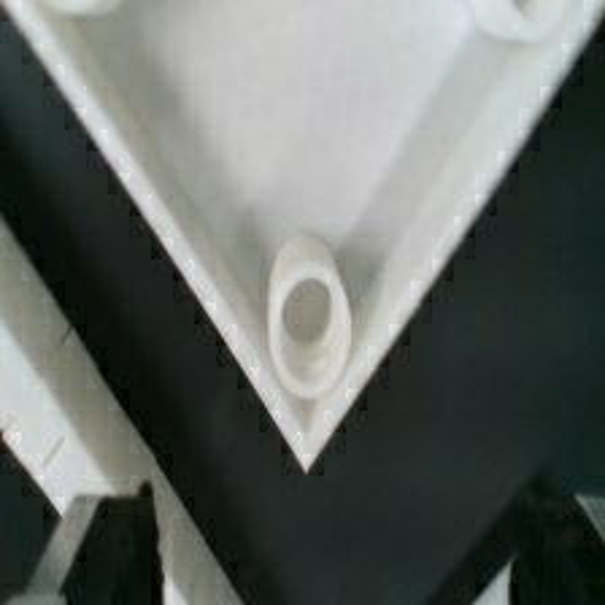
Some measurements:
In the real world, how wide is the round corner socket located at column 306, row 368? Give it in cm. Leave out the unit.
3.3
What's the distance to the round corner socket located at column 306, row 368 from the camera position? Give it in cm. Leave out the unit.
18.1
